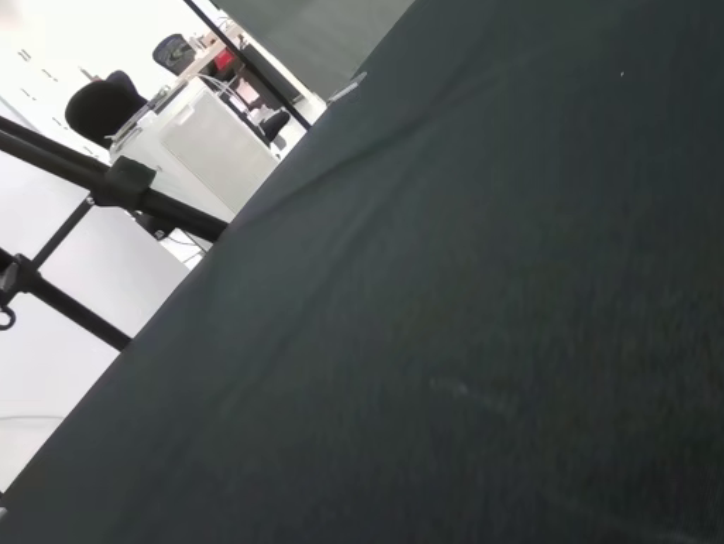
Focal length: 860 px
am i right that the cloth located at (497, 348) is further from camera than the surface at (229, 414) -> No
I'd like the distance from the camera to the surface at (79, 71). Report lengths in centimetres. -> Approx. 863.1 cm
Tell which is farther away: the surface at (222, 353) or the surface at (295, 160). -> The surface at (295, 160)
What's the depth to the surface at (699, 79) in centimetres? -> Approx. 27.4 cm
